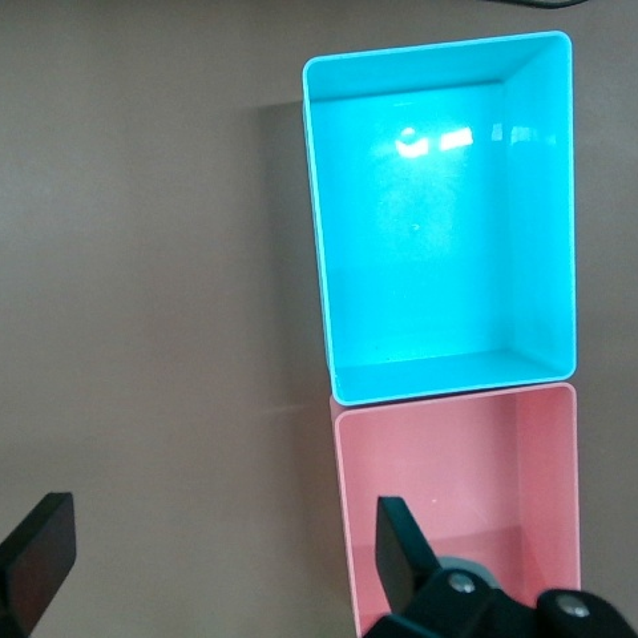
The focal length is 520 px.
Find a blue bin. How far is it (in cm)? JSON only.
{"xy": [441, 142], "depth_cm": 55.4}
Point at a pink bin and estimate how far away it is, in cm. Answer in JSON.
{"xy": [480, 464], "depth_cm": 61.1}
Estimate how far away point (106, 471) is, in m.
0.605
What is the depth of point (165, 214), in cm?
56.0
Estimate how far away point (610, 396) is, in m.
0.601
